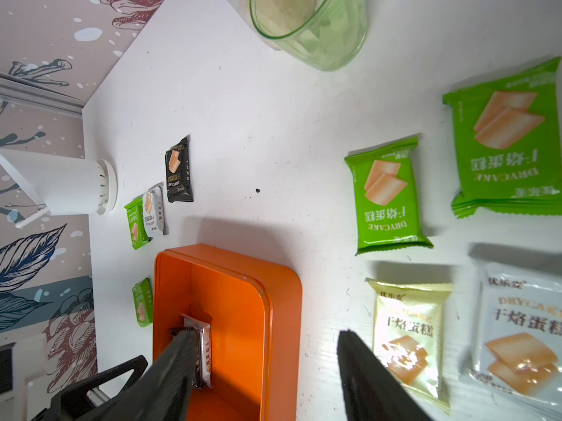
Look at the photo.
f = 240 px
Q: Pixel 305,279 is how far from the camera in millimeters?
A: about 241 millimetres
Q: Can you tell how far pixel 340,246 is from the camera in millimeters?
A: about 221 millimetres
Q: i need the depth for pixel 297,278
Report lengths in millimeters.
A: about 242 millimetres
